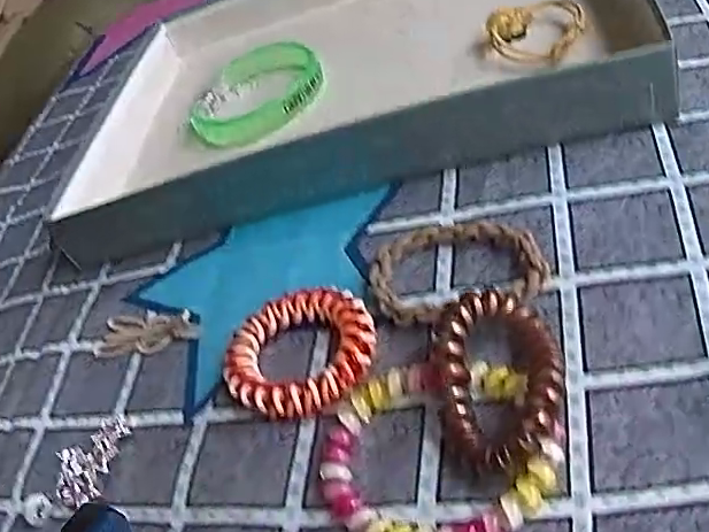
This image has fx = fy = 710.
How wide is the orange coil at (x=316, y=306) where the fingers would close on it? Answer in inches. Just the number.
2.1

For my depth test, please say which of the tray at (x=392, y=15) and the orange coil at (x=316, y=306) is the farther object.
tray

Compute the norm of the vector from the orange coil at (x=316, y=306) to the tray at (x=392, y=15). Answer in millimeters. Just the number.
225

